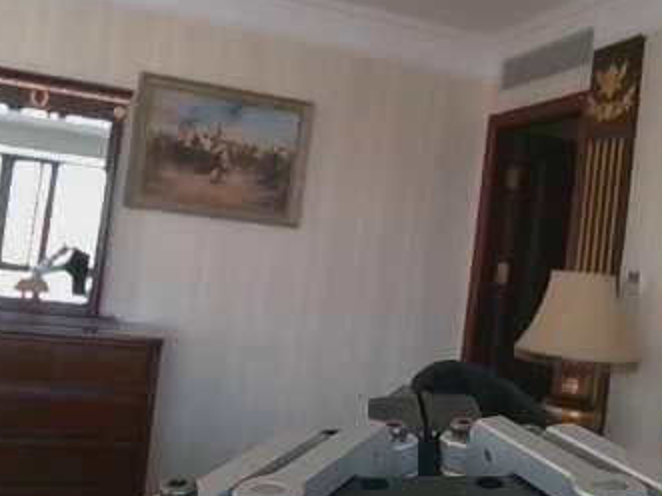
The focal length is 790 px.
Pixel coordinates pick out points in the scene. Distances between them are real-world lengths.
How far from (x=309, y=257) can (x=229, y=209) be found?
17.92 inches

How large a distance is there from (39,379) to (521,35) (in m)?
2.684

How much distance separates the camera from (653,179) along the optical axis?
9.424 feet

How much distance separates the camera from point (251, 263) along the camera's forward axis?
376.5 centimetres

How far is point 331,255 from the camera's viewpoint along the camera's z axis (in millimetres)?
3888

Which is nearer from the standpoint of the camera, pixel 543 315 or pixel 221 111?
pixel 543 315

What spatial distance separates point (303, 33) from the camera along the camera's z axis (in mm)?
3808

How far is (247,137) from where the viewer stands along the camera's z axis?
372.7 centimetres

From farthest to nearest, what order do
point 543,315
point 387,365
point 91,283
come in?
point 387,365 → point 91,283 → point 543,315

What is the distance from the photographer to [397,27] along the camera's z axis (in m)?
3.963

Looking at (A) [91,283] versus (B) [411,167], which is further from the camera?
(B) [411,167]

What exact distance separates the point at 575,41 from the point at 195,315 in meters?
2.124

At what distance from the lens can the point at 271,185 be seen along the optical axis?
377.2cm

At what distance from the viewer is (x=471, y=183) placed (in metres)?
4.124

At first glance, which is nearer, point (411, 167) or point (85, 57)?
point (85, 57)

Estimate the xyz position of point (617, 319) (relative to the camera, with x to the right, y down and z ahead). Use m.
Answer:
(1.017, 0.253, 2.758)

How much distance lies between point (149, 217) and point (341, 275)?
0.961 metres

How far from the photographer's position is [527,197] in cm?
395.1

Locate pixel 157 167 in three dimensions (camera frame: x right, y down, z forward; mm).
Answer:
(-782, -367, 3601)

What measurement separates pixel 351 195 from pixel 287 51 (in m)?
0.762

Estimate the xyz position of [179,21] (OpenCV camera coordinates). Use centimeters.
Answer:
(-69.3, -104.1, 362.5)

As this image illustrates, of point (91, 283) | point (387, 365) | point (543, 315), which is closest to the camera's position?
point (543, 315)

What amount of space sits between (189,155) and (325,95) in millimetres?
730
